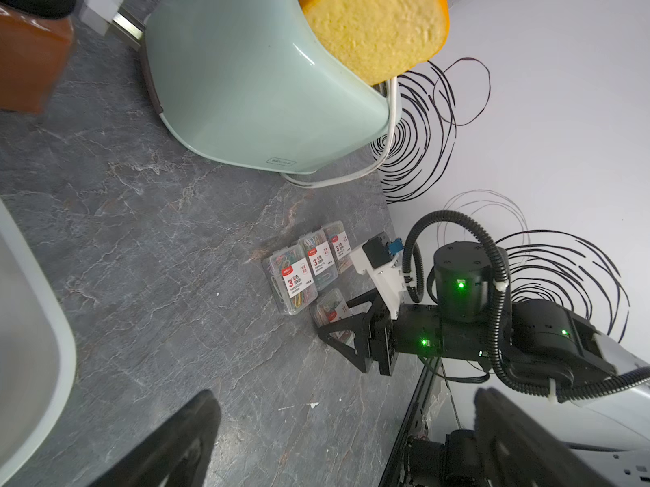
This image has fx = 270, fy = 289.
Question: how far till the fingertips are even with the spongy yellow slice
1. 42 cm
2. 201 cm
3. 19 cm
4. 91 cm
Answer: 3

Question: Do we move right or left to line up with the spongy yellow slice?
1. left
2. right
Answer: 2

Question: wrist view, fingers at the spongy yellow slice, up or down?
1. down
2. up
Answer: 2

